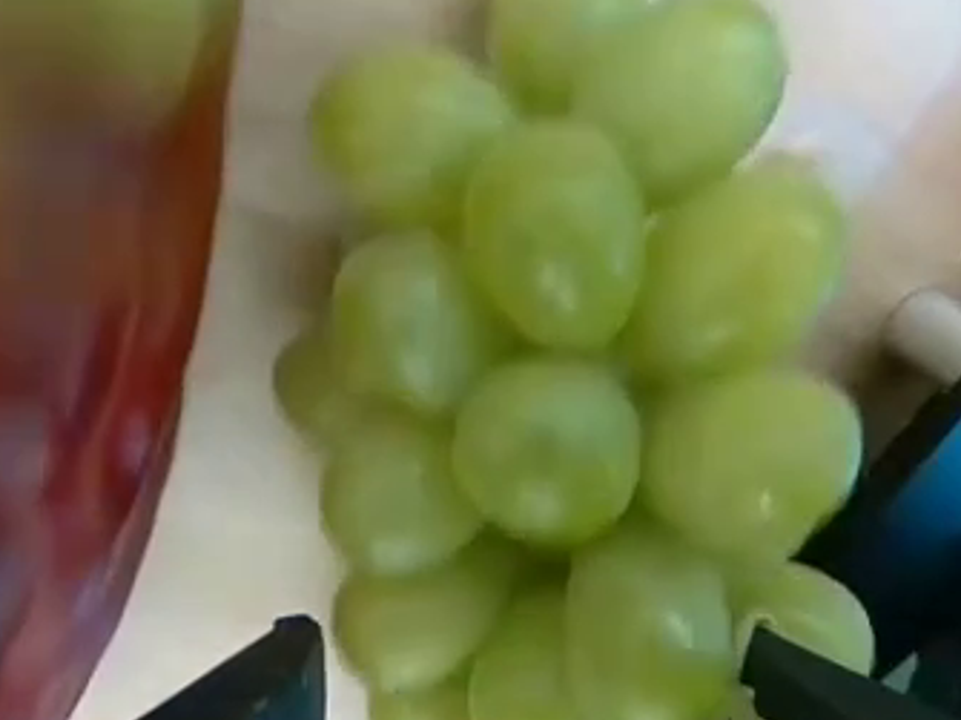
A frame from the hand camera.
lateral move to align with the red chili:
left by 5.5 centimetres
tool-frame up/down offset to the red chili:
up by 5.1 centimetres
